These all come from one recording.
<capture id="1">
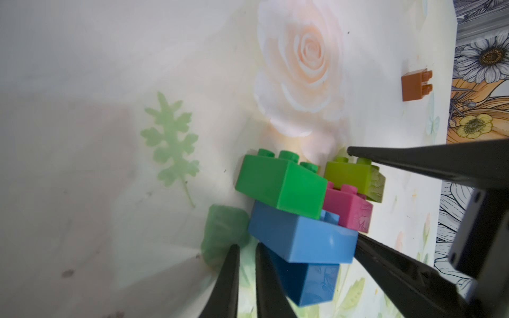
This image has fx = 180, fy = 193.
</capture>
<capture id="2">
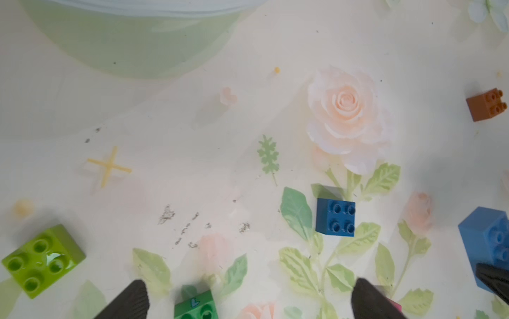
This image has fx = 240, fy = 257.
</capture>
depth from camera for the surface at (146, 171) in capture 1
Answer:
3 in
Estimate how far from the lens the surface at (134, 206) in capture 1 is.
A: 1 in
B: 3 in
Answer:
B
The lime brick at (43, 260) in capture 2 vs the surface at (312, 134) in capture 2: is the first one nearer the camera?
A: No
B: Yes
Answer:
B
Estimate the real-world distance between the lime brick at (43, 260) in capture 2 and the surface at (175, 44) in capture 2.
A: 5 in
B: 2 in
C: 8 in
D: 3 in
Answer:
C
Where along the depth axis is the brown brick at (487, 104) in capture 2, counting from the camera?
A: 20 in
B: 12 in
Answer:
B
